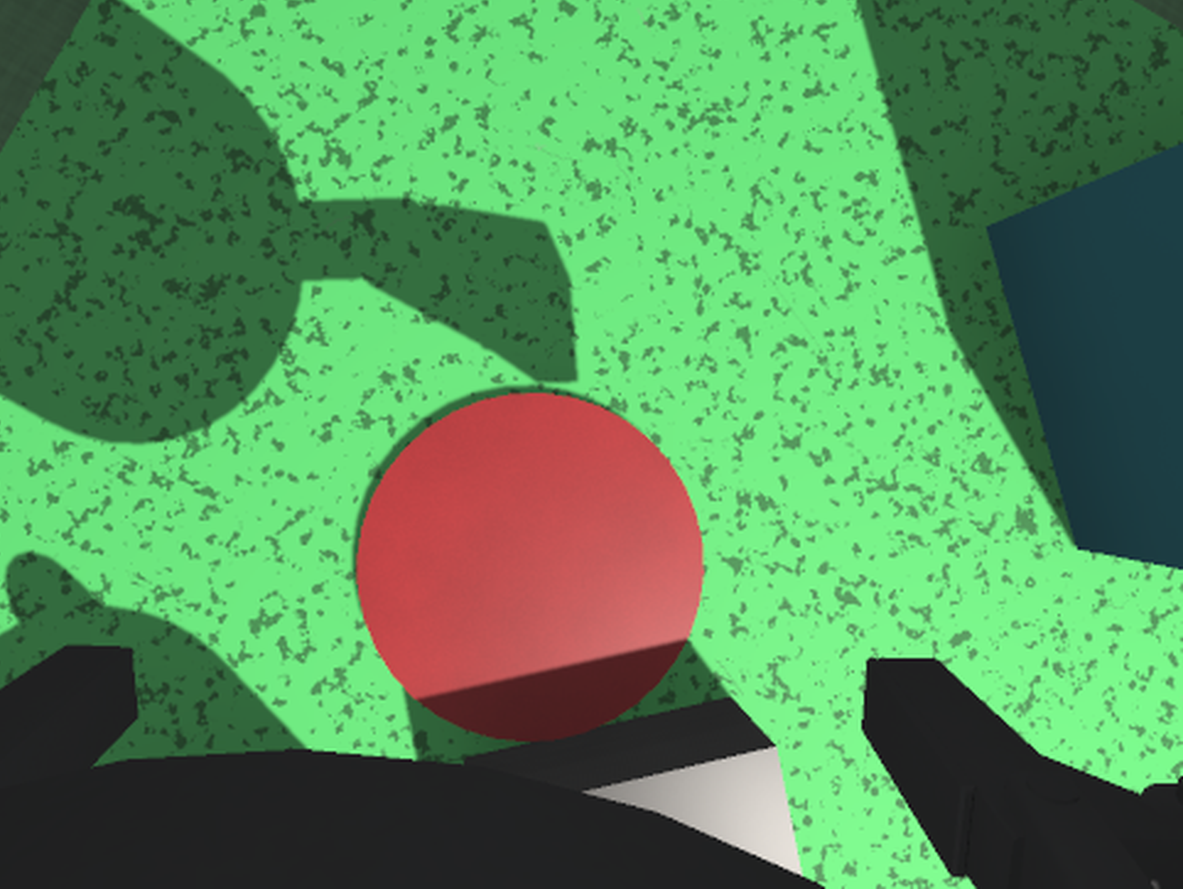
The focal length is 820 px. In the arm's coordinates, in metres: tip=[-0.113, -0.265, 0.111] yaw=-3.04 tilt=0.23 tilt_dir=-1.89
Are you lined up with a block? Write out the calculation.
Block: at (676, 772)
Spot straight below the gripper: (495, 580)
Error right in the image ≈ 0.040 m
Error up in the image ≈ -0.036 m
Image right, in the arm's axes = (cos(yaw), sin(yaw)) = (cos(-3.04), sin(-3.04)) = (-0.995, -0.101)
Image up, in the arm's axes = (-sin(yaw), cos(yaw)) = (0.101, -0.995)
Move = error right × image right + error up × image up = 0.040 × (-0.995, -0.101) + (-0.036) × (0.101, -0.995) = (-0.043, 0.032) m
Goal = tip + move = (-0.113, -0.265) + (-0.043, 0.032) = (-0.156, -0.233) m
Distance to move = √((-0.043)² + 0.032²) = 0.054 m
Lined up (within 0.02 m)? 0.054 ≥ 0.02, so no
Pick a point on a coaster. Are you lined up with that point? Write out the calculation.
Coaster: at (531, 568)
Spot straight below the gripper: (495, 580)
Error right in the image ≈ 0.009 m
Error up in the image ≈ 0.003 m
Image right, in the arm's axes = (cos(yaw), sin(yaw)) = (cos(-3.04), sin(-3.04)) = (-0.995, -0.101)
Image up, in the arm's axes = (-sin(yaw), cos(yaw)) = (0.101, -0.995)
Move = error right × image right + error up × image up = 0.009 × (-0.995, -0.101) + 0.003 × (0.101, -0.995) = (-0.009, -0.004) m
Goal = tip + move = (-0.113, -0.265) + (-0.009, -0.004) = (-0.122, -0.269) m
Distance to move = √((-0.009)² + (-0.004)²) = 0.010 m
Lined up (within 0.02 m)? 0.010 < 0.02, so yes
